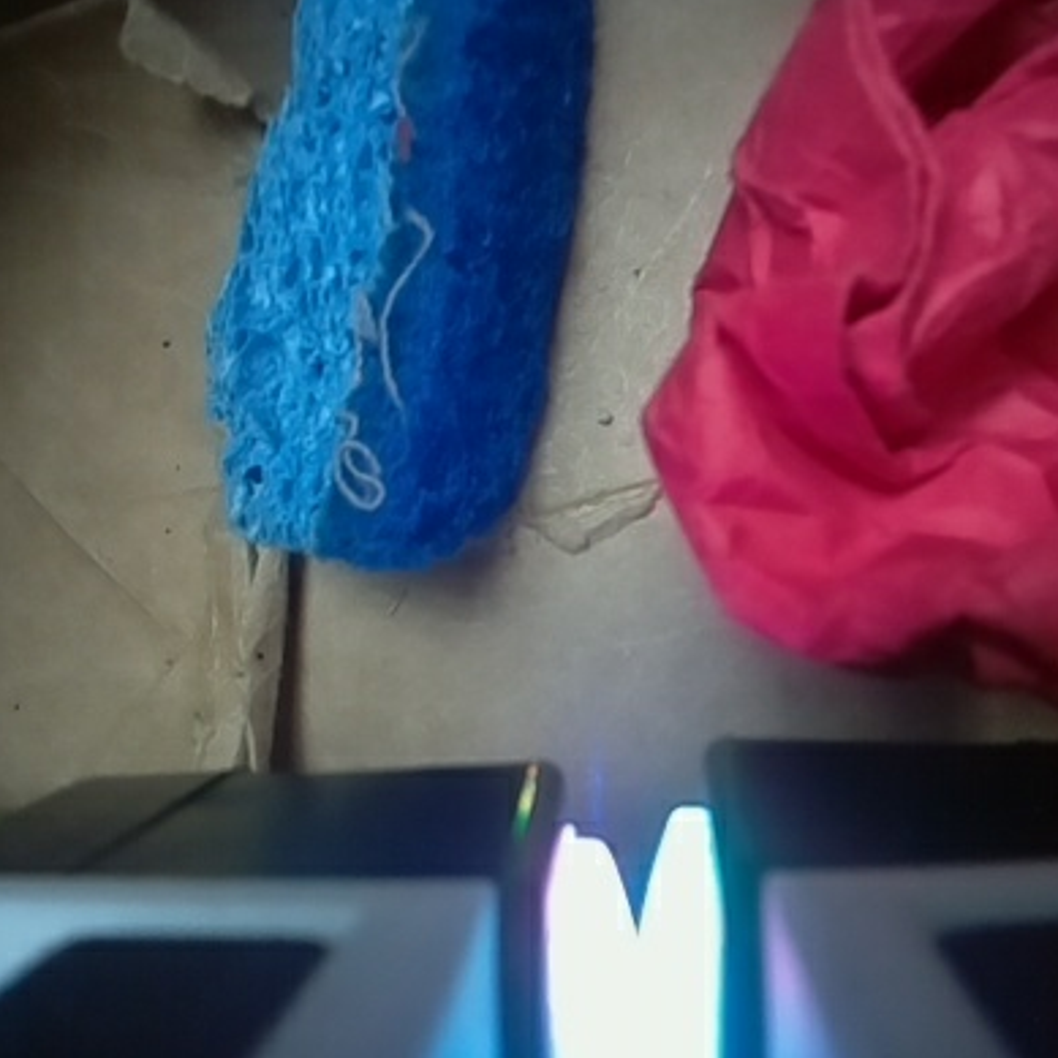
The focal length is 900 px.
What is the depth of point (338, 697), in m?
0.098
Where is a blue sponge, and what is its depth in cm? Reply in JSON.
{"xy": [382, 325], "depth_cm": 7.4}
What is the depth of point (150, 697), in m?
0.100
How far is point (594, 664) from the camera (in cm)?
9.6
